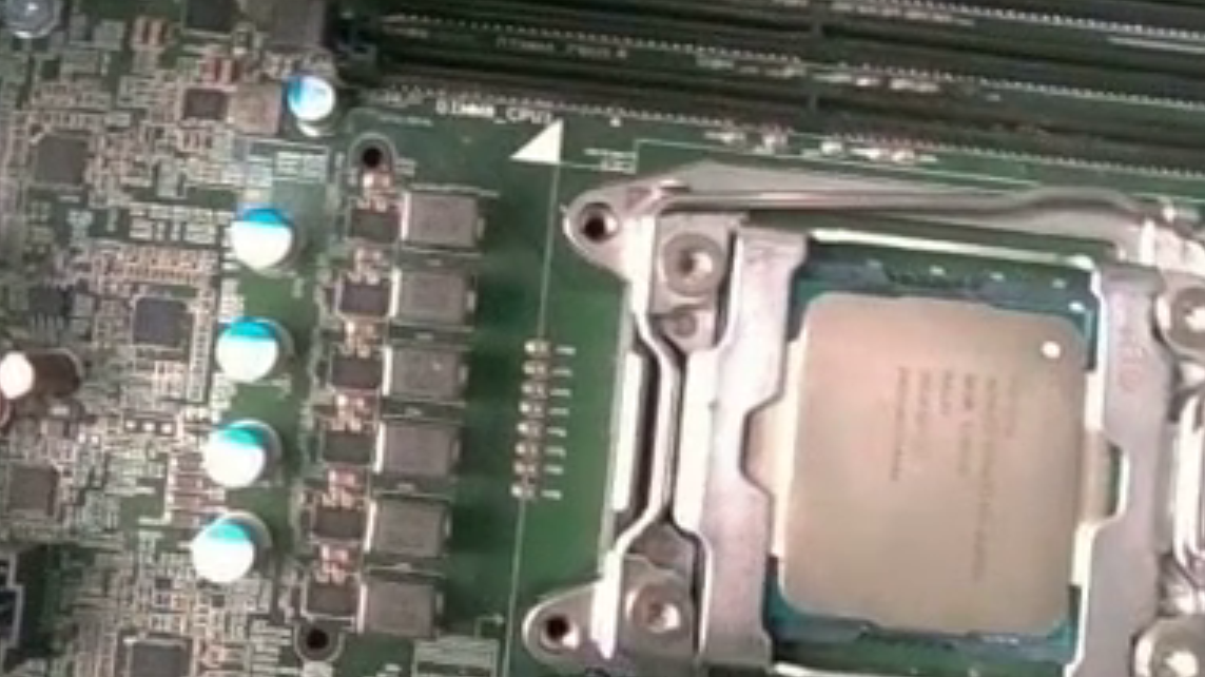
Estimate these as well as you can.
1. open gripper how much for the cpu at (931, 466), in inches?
Looks like 1.7 inches.
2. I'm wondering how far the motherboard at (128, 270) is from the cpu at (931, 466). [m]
Best guess: 0.114 meters.
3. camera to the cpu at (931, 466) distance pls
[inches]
Somewhere near 6.6 inches.
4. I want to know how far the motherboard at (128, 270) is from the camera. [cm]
The camera is 17.7 centimeters from the motherboard at (128, 270).
